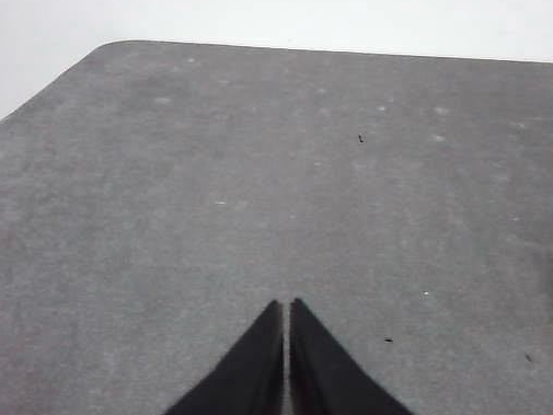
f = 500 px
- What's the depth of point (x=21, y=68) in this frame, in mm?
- 722 millimeters or so.
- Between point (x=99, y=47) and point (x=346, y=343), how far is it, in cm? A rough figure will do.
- Roughly 56 centimeters.
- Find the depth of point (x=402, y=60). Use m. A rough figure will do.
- 0.66 meters, roughly.
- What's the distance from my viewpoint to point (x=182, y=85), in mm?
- That's 568 millimeters.
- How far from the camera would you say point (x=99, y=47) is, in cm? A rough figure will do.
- Maybe 67 centimeters.
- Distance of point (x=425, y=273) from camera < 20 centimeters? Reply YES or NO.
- NO.
